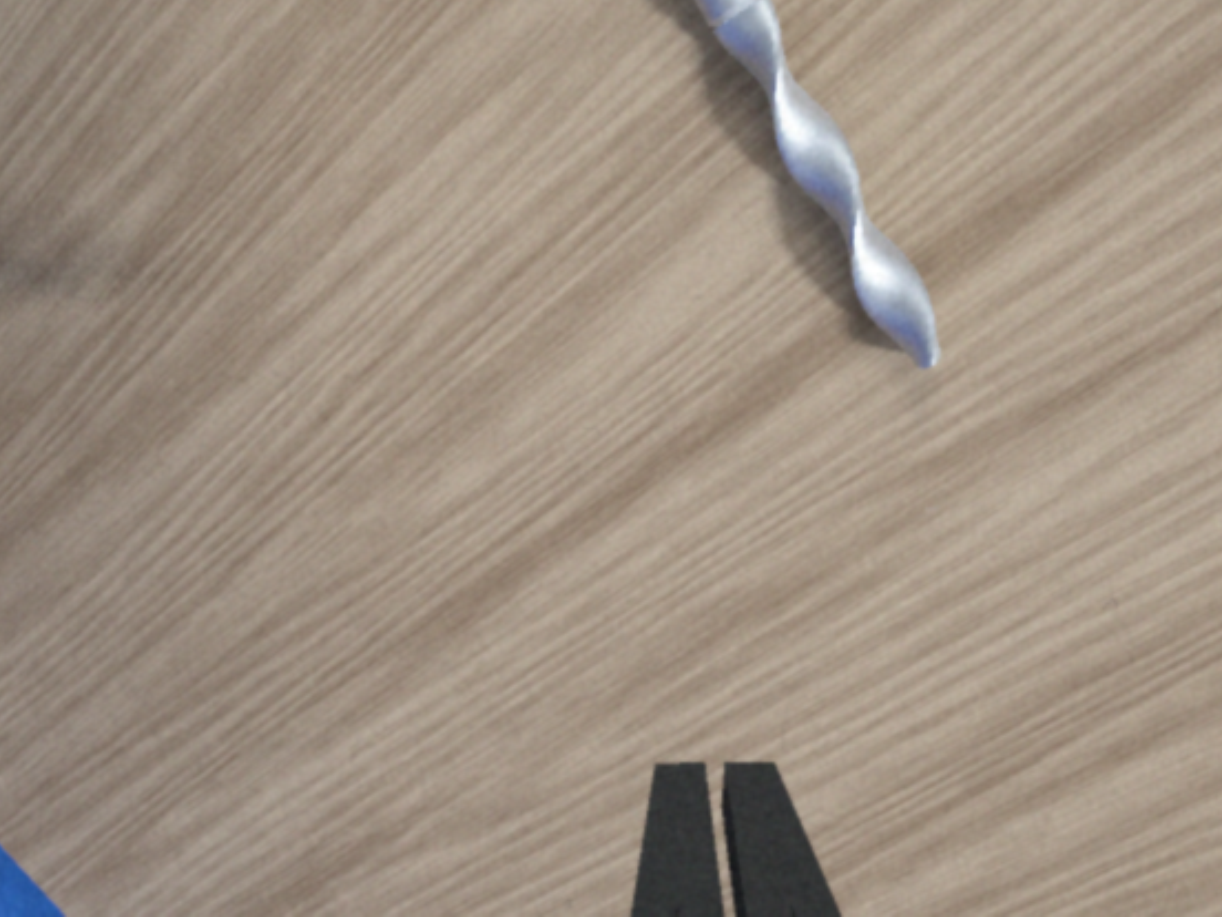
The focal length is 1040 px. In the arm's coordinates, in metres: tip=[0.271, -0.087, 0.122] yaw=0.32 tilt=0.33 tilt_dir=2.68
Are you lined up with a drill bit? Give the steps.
Drill bit: pixel (798, 116)
Going straight down, the gripper lands at: (779, 442)
Error right in the image ≈ 0.001 m
Error up in the image ≈ 0.053 m
Image right, in the arm's axes = (cos(yaw), sin(yaw)) = (cos(0.32), sin(0.32)) = (0.949, 0.315)
Image up, in the arm's axes = (-sin(yaw), cos(yaw)) = (-0.315, 0.949)
Move = error right × image right + error up × image up = 0.001 × (0.949, 0.315) + 0.053 × (-0.315, 0.949) = (-0.016, 0.051) m
Goal = tip + move = (0.271, -0.087) + (-0.016, 0.051) = (0.255, -0.036) m
Length of the move = √((-0.016)² + 0.051²) = 0.053 m
Lined up (within 0.02 m)? 0.053 ≥ 0.02, so no
